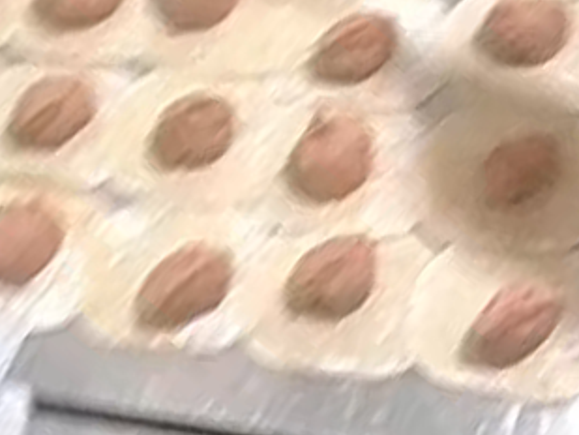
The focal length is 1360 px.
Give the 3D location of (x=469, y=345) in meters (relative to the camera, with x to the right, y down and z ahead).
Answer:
(0.078, 0.056, 0.582)

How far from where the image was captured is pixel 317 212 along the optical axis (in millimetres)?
631

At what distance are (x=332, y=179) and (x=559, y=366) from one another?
0.449ft

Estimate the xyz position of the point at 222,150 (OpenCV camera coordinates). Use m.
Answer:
(-0.032, -0.031, 0.646)

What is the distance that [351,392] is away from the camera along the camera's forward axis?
1.933 feet

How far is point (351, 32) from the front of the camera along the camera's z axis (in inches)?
25.56

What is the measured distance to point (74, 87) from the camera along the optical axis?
25.87 inches

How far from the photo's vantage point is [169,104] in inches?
25.44

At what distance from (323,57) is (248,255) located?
105mm

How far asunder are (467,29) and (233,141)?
128 millimetres

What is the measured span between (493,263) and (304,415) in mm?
108

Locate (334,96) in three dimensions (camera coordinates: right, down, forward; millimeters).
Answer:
(22, -58, 654)

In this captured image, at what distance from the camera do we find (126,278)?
626 millimetres

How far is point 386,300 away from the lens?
0.61 m

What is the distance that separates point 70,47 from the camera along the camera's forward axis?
69.1cm

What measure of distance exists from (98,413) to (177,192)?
109 millimetres

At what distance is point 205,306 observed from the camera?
610mm

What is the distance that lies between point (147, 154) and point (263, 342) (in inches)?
4.33
